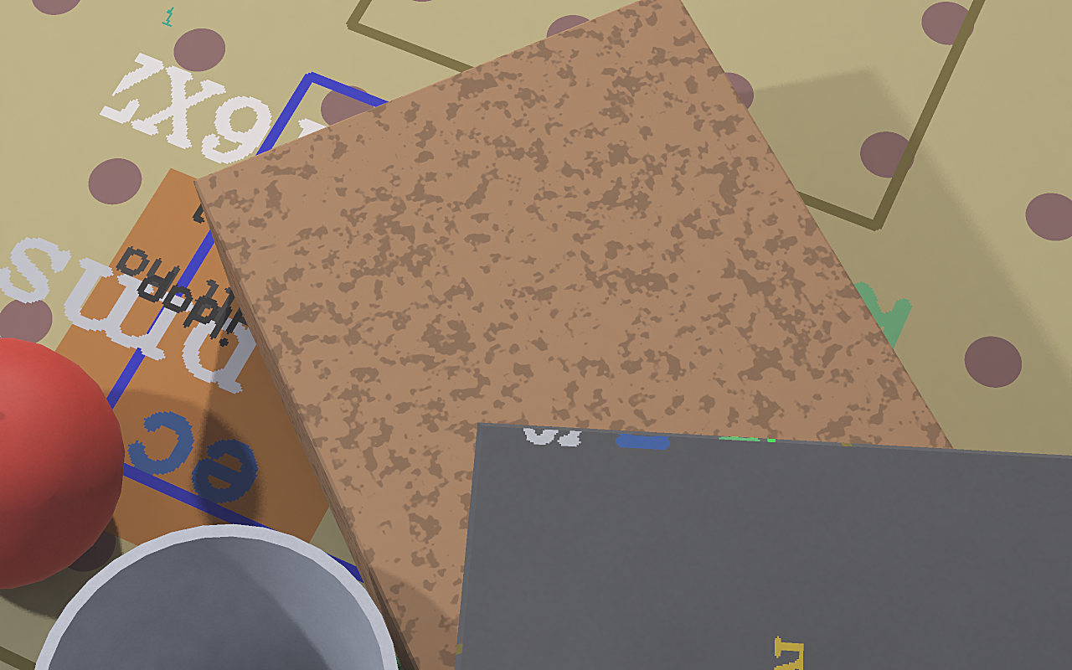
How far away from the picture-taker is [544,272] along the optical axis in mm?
517

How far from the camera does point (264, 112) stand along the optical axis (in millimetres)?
612

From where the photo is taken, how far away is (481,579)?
0.819ft

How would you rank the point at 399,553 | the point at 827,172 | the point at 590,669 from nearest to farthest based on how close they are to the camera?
the point at 590,669
the point at 399,553
the point at 827,172

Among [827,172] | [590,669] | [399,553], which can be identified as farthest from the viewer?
[827,172]

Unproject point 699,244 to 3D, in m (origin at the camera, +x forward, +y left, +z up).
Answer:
(0.519, -0.041, 0.023)

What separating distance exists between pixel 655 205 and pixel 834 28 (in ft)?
0.41

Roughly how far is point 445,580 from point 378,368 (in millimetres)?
58

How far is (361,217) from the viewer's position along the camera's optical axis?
52.5 cm

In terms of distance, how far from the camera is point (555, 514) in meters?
0.25

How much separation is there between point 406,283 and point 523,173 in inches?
1.69

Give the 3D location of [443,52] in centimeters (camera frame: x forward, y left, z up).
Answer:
(62.0, 2.8, 8.5)

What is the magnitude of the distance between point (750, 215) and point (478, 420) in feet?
0.29

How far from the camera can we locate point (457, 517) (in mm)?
488

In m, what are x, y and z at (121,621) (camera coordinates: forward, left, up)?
(0.477, 0.096, -0.066)

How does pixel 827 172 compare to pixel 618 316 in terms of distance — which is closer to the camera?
pixel 618 316

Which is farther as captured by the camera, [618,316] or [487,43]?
[487,43]

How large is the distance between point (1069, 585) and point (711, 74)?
0.31m

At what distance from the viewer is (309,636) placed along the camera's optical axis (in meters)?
0.50

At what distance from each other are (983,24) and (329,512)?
0.24m

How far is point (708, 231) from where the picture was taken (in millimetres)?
520

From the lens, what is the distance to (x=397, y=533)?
487 millimetres
